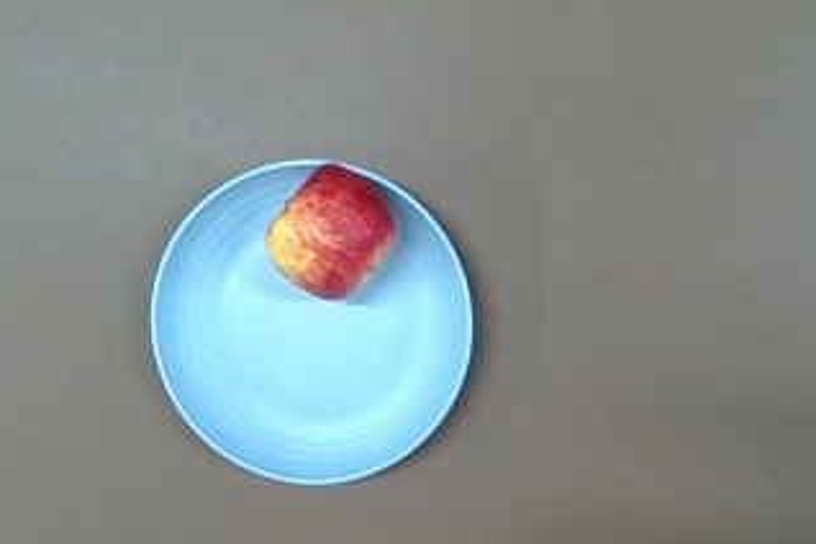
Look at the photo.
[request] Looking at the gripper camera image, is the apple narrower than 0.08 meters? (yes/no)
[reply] yes
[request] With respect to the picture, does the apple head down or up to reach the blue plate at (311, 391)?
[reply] down
